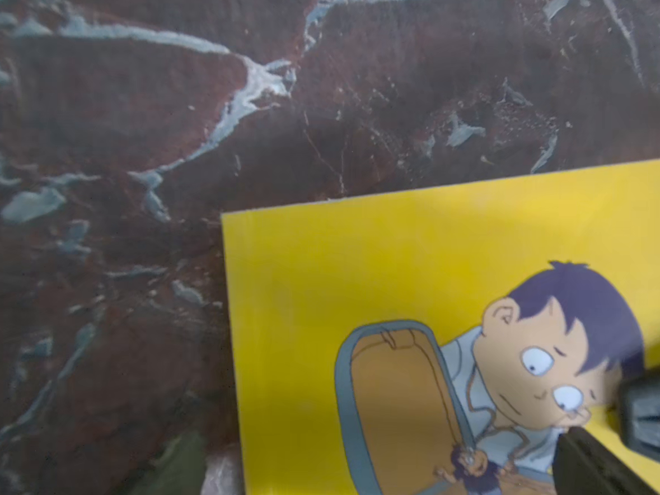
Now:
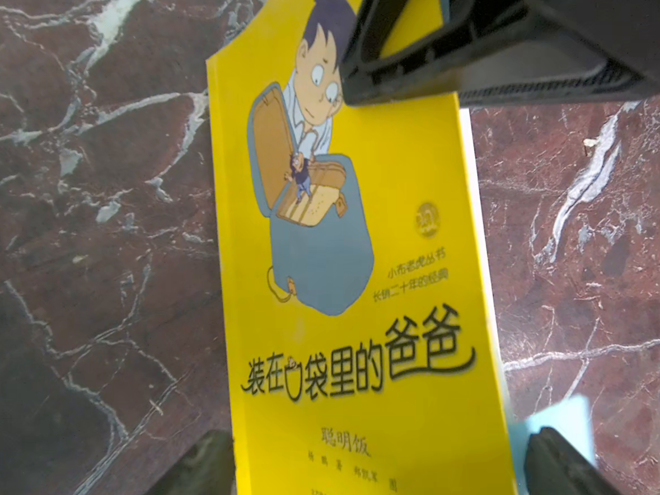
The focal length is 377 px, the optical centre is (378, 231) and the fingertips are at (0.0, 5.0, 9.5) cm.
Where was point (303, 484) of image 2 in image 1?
out of view
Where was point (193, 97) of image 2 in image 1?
[249, 67]
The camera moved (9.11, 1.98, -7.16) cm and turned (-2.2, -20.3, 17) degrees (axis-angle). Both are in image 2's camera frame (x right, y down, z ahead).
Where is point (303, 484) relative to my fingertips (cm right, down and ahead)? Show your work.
Match in image 1: out of view, so can't triangulate
Estimated depth: about 14.4 cm
Right of the camera: about -2.9 cm
Down from the camera: about 9.1 cm
From the fingertips = (right, down, depth) - fingertips = (-2.9, 9.1, 14.4) - (0.0, 5.0, 9.5) = (-2.9, 4.1, 4.9) cm
Between the fingers? no
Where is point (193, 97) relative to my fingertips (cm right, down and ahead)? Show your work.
Match in image 1: (249, 67)
Lens distortion: small
With the camera's turn undone = (249, 67) rotated by (2.2, 20.3, -17) degrees = (343, 86)
Disparity in x = 343 - 193 = 150 px
Pixels from centre = 343 - 378 = -35 px
Depth = (focal length * move right - pixels from centre * move ahead) / disparity = (377 * 9.11 - (-35) * (-7.16)) / 150 = (3434.47 - 250.6) / 150 = 3183.87 / 150 = 21.2 cm
Right of the camera: about -10.4 cm
Down from the camera: about -7.0 cm
From the fingertips = (right, down, depth) - fingertips = (-10.4, -7.0, 21.2) - (0.0, 5.0, 9.5) = (-10.4, -12.0, 11.7) cm
Between the fingers? no
